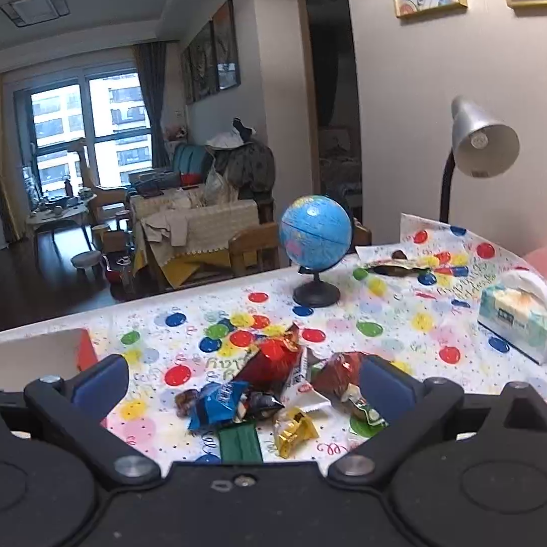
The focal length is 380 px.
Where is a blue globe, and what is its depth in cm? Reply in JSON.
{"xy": [313, 229], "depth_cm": 64.5}
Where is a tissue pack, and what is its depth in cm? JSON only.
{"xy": [512, 313], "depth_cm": 49.3}
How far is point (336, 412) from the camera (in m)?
0.450
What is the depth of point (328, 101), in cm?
495.7
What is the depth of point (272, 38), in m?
2.029
